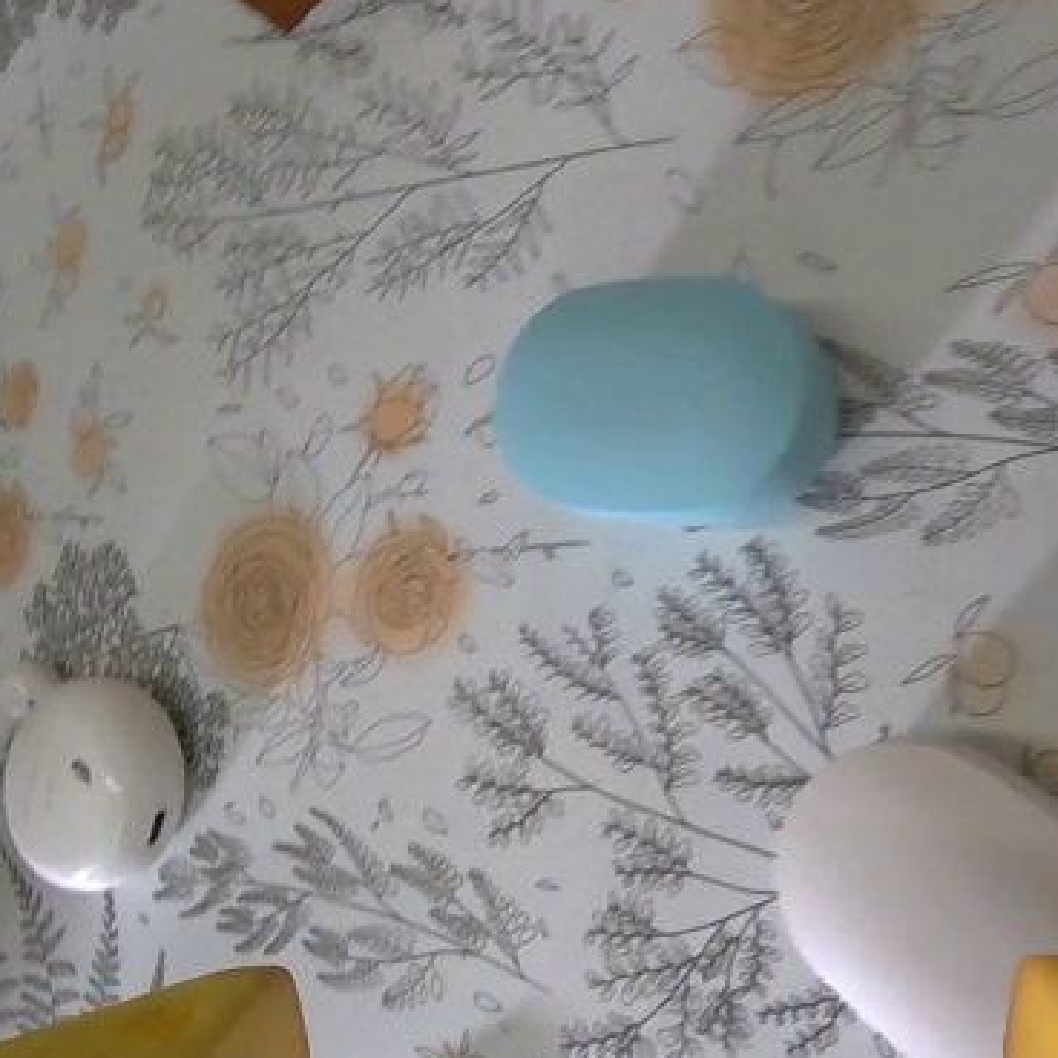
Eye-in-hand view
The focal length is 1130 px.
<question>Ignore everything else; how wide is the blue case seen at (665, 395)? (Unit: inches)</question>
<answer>about 1.6 inches</answer>
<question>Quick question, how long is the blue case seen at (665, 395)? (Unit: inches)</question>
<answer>about 2.4 inches</answer>
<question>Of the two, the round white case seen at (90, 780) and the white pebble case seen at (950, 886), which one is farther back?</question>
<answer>the round white case</answer>
